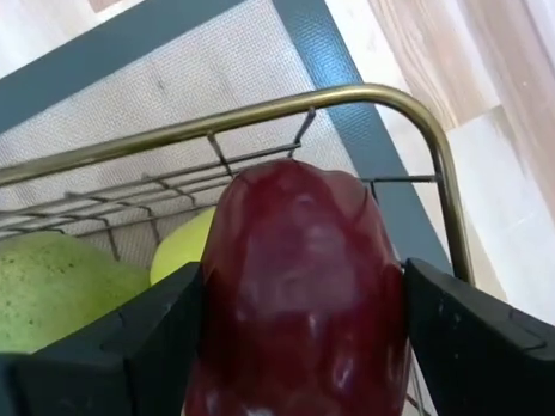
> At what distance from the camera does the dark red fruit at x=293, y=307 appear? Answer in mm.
89 mm
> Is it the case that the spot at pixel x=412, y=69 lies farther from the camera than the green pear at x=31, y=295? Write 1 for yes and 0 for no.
1
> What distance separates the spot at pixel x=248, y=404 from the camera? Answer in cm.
8.9 cm
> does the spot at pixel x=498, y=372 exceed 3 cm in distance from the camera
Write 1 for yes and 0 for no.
1
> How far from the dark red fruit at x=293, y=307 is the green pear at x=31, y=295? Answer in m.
0.117 m
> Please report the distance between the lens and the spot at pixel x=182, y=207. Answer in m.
0.220 m
